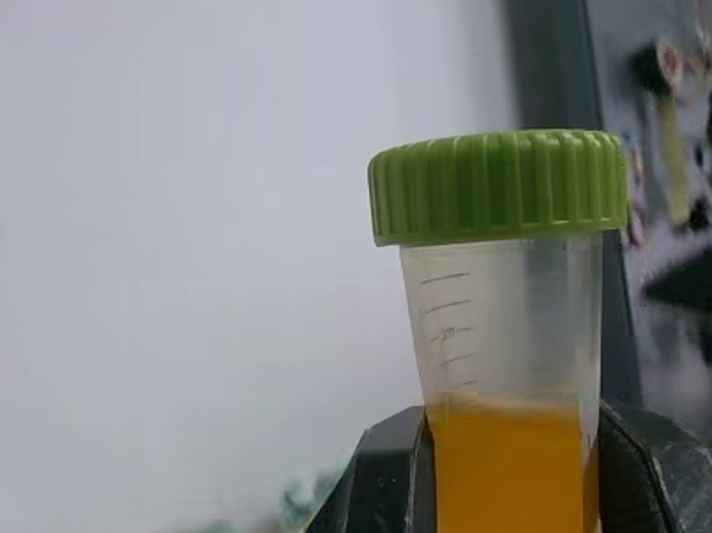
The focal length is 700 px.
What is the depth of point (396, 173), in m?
0.080
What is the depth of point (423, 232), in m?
0.079
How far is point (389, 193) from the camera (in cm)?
8.1
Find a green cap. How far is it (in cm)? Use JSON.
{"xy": [509, 186], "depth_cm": 7.6}
